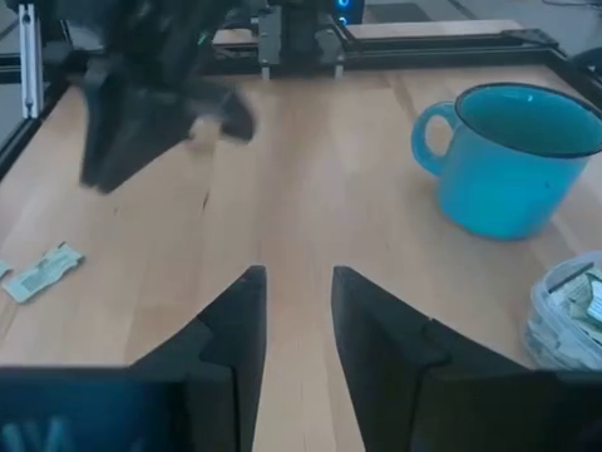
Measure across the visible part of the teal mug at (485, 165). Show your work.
Actual size ≈ 13.5 cm
Opposite edges: (445, 214), (549, 88)
Size in the image = sqrt((549 - 445)^2 + (214 - 88)^2) = 163 px
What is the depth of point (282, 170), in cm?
43.9
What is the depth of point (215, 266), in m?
0.343
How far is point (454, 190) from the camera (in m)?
0.355
